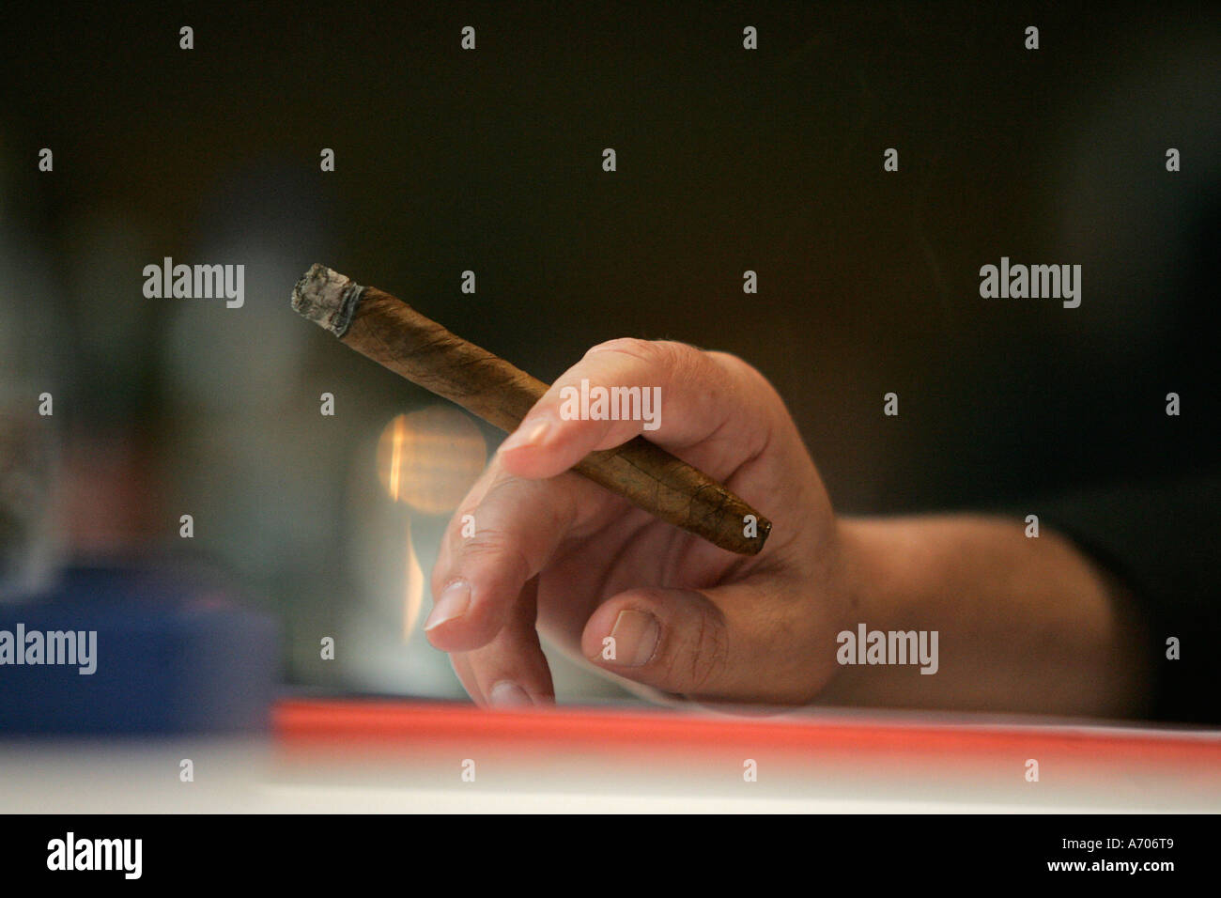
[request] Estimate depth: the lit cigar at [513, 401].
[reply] ~264 mm
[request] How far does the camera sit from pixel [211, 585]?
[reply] ~329 mm
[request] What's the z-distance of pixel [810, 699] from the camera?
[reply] ~330 mm
